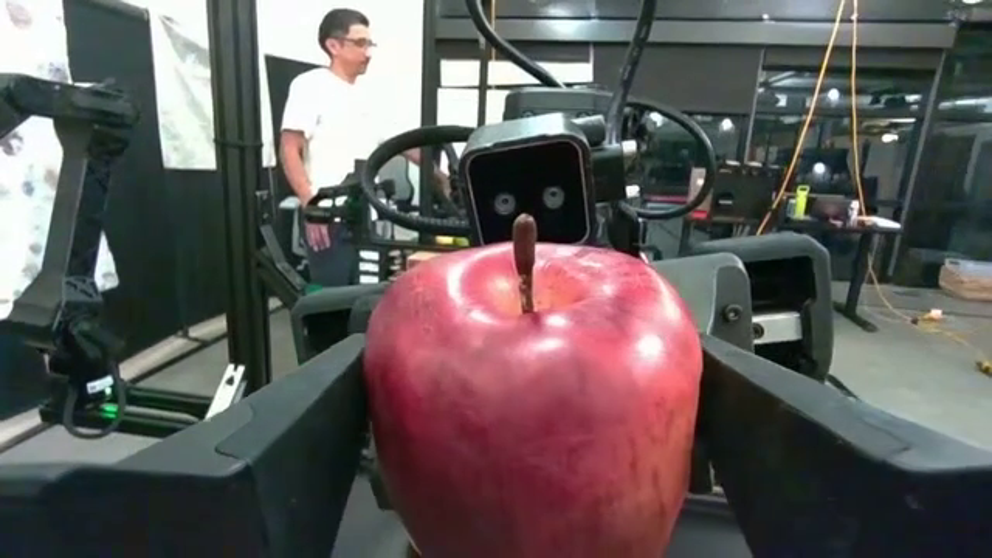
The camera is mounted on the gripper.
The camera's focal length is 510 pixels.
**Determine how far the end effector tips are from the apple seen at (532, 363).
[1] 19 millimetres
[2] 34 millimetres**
[2]

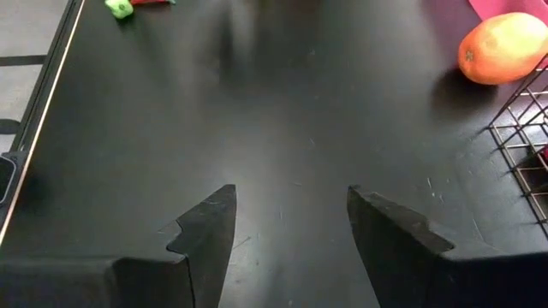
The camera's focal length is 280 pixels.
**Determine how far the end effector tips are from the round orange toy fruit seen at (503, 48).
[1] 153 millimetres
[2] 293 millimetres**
[2]

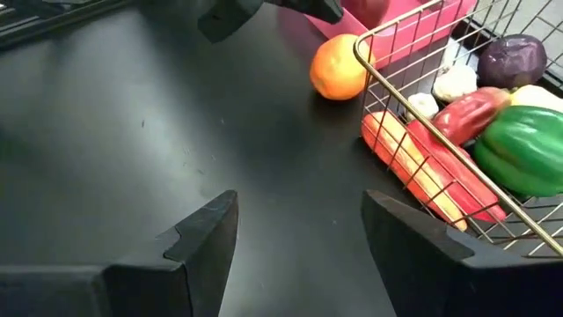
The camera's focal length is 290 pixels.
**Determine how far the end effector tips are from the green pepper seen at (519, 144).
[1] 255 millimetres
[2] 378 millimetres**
[1]

